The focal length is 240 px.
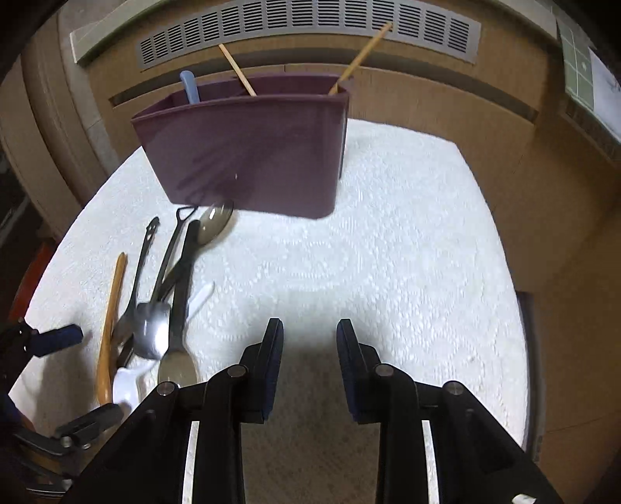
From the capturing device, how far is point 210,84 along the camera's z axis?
0.564 ft

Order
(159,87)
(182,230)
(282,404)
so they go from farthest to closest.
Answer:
1. (159,87)
2. (182,230)
3. (282,404)

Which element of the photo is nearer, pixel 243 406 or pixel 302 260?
pixel 243 406

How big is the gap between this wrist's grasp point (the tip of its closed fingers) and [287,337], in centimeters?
2.2

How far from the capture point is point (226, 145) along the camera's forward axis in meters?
0.15

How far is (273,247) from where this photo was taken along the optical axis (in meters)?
0.18

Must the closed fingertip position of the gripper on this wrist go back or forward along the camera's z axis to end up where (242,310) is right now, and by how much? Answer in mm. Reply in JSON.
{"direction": "forward", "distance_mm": 24}

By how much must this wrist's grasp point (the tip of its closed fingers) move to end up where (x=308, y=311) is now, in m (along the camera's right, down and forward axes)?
(-0.001, -0.005, 0.024)

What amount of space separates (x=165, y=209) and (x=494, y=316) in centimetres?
32.2

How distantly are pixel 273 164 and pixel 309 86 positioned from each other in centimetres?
8.6

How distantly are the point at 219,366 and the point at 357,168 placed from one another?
23.2cm

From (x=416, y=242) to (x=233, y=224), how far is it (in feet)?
0.51

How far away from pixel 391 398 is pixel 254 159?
166 mm

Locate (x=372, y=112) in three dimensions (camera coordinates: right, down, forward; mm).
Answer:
(102, -241, 319)

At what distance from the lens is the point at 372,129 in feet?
1.02

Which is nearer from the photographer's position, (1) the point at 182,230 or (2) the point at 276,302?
(2) the point at 276,302

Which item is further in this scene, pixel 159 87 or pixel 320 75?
pixel 159 87

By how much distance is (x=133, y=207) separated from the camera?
0.23m

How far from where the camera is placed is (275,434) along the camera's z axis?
0.354ft

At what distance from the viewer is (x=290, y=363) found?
0.13 m

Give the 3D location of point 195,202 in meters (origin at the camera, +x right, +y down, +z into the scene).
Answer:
(-0.112, -0.059, 0.213)

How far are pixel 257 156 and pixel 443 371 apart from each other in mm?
194

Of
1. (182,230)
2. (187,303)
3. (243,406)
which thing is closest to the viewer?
(243,406)

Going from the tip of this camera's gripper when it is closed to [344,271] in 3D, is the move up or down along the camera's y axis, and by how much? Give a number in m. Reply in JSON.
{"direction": "up", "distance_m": 0.030}

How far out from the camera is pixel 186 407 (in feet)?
0.20

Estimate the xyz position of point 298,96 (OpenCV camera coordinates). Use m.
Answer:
(-0.006, -0.097, 0.114)

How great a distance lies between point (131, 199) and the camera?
236 mm
